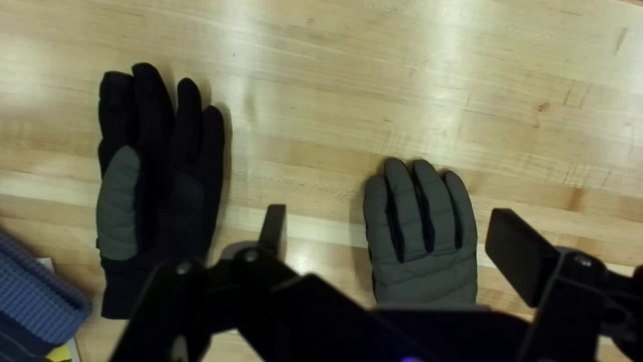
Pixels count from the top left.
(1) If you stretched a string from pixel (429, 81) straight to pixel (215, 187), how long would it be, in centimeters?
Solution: 22.8 centimeters
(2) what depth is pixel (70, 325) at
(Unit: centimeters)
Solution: 37.3 centimeters
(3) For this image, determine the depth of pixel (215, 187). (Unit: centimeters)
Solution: 34.9 centimeters
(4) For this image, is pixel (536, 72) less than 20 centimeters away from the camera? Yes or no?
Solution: No
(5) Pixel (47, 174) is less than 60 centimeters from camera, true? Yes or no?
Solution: Yes
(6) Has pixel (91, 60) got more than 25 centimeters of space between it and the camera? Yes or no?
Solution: Yes
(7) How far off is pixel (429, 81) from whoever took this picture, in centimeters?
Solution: 35.6 centimeters
